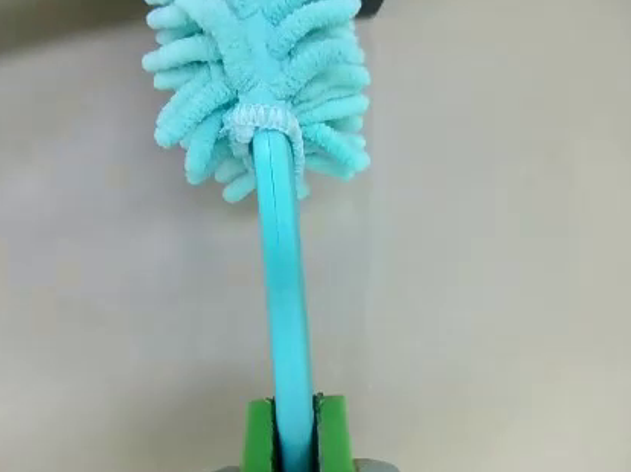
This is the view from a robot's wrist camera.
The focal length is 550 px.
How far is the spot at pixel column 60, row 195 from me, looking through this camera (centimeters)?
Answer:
28.4 centimeters
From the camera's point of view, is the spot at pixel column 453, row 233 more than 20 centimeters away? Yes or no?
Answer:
Yes
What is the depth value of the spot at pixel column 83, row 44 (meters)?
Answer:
0.291 meters
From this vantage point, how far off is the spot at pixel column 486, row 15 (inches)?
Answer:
13.1 inches
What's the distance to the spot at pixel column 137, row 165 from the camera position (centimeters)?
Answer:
29.2 centimeters
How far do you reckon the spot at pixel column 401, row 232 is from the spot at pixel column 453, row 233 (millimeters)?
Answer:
32 millimeters
